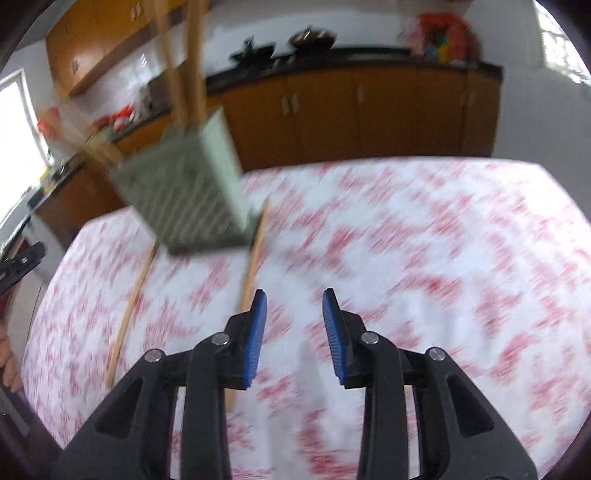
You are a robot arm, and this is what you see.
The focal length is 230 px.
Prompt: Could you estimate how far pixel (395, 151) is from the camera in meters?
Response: 1.281 m.

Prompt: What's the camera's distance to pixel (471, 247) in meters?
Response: 0.186 m.

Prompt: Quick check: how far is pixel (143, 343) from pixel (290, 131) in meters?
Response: 1.295 m.

